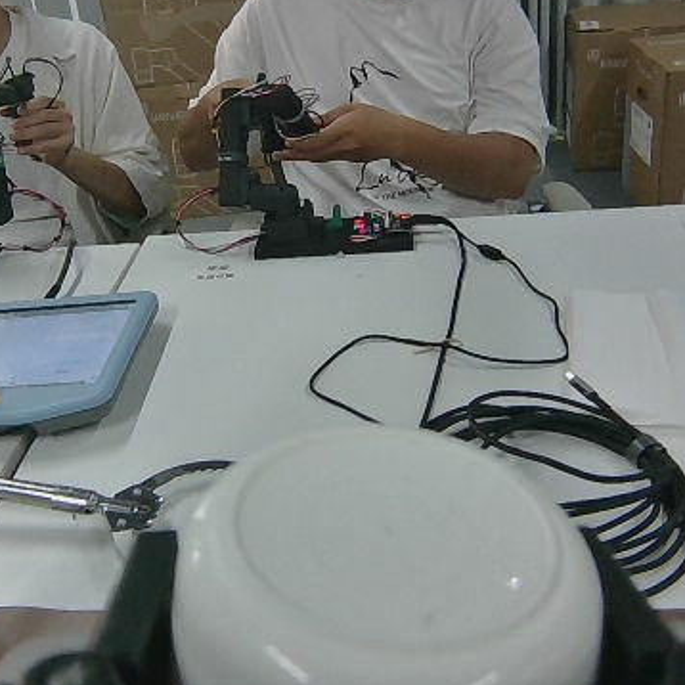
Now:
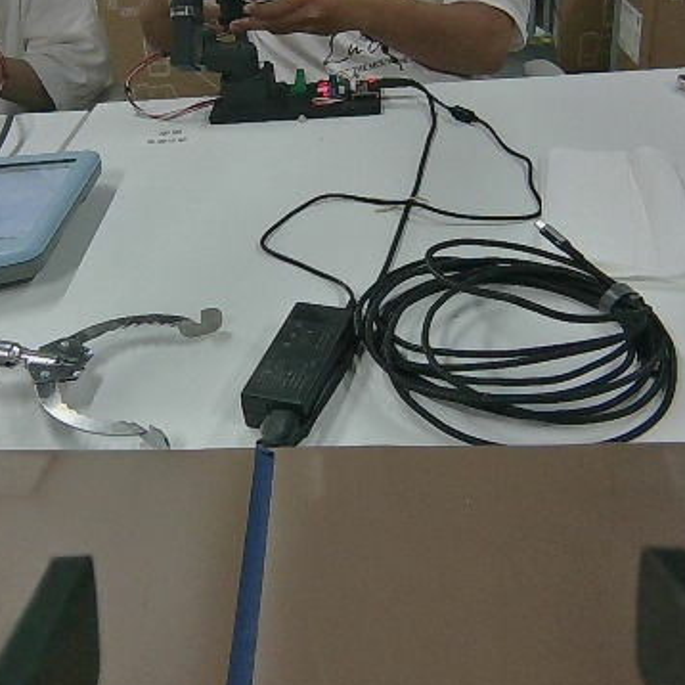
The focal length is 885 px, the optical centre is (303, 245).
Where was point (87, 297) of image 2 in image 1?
[152, 439]
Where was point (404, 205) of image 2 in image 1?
[441, 347]
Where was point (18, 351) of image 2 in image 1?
[95, 499]
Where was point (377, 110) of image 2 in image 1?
[410, 245]
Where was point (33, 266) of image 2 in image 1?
[102, 410]
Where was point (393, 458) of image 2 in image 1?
hidden
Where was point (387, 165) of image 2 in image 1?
[422, 304]
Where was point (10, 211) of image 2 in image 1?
[78, 354]
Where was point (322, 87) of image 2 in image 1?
[358, 223]
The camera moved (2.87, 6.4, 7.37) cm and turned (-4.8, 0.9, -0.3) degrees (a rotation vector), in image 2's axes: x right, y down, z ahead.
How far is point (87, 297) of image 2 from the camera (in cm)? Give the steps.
Match in image 1: (152, 439)
Lens distortion: small
With the camera's turn undone = (152, 439) rotated by (4.8, -0.9, 0.3) degrees = (139, 362)
Shift in y = 362 - 297 = 65 px
Pixels from centre = 362 - 245 = 117 px
Depth = (focal length × move down - pixels from centre × move ahead) / shift = (885 × 6.4 - 117 × 7.37) / 65 = (5664 - 862.29) / 65 = 4801.71 / 65 = 73.9 cm
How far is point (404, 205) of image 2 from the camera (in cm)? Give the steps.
Match in image 1: (441, 347)
Lens distortion: small
With the camera's turn undone = (441, 347) rotated by (4.8, -0.9, 0.3) degrees = (426, 273)
Shift in y = 273 - 205 = 68 px
Pixels from centre = 273 - 245 = 28 px
Depth = (focal length × move down - pixels from centre × move ahead) / shift = (885 × 6.4 - 28 × 7.37) / 68 = (5664 - 206.36) / 68 = 5457.64 / 68 = 80.3 cm
